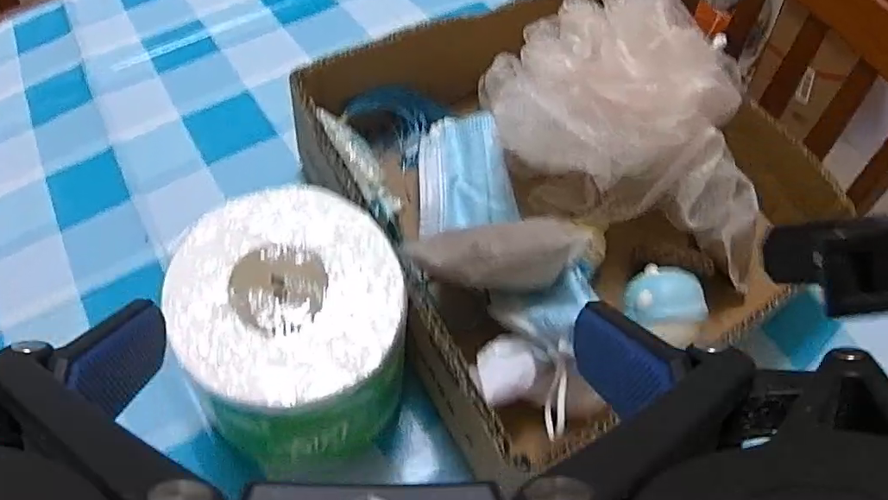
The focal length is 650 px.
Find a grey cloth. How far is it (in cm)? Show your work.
Position in the image: (490, 253)
Edges: (497, 223), (506, 291)
Apparent size = √((506 − 497)² + (291 − 223)²) = 69 px
Real size ≈ 3.2 cm
Distance from the camera = focal length × real size ÷ apparent size = 650 × 3.2 ÷ 69 = 30.1 cm
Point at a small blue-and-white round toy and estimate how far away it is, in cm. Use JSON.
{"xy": [667, 296], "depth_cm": 28.6}
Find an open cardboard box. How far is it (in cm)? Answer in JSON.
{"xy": [378, 60], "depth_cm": 38.7}
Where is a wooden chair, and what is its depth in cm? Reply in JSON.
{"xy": [853, 7], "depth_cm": 53.4}
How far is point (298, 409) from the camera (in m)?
0.220
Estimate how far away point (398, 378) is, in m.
0.271
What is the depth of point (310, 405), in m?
0.219
